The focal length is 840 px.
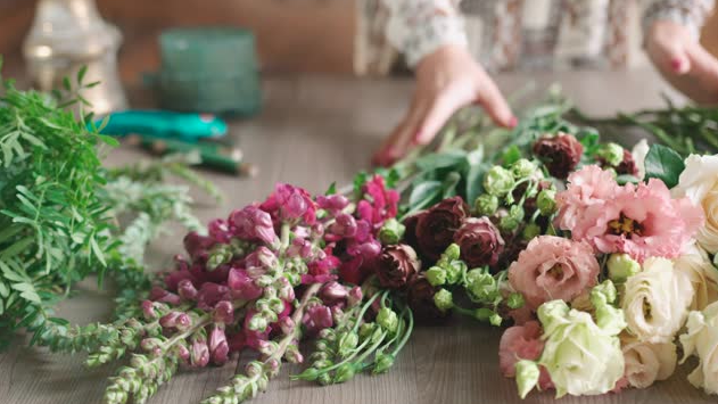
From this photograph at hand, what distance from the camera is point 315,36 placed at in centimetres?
355

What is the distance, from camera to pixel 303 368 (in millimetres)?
634

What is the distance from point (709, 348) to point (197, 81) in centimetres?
90

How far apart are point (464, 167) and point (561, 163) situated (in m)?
0.10

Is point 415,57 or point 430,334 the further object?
point 415,57

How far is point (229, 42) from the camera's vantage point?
4.20 ft

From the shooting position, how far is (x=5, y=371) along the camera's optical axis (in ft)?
2.10

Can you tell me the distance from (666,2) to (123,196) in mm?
816

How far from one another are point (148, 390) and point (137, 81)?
103cm

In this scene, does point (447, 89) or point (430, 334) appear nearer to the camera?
point (430, 334)

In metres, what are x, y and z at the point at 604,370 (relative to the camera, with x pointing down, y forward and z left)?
(0.11, 0.57, -0.16)

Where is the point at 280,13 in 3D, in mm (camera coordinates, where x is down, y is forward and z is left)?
(-787, 3492, 327)

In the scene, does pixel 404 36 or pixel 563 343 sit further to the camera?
pixel 404 36

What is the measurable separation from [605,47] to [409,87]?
0.44m

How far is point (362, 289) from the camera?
0.69 metres

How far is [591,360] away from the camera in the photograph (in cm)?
56

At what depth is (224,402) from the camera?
571 millimetres

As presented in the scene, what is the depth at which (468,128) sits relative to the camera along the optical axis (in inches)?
45.0

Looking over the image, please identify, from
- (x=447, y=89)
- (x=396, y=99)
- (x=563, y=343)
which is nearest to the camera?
(x=563, y=343)

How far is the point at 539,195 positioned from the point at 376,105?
2.26 ft

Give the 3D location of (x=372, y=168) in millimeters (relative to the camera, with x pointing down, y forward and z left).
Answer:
(-42, 1075, -17)

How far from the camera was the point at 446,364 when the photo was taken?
2.09 feet

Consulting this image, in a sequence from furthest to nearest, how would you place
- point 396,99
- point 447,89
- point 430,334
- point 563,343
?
point 396,99, point 447,89, point 430,334, point 563,343
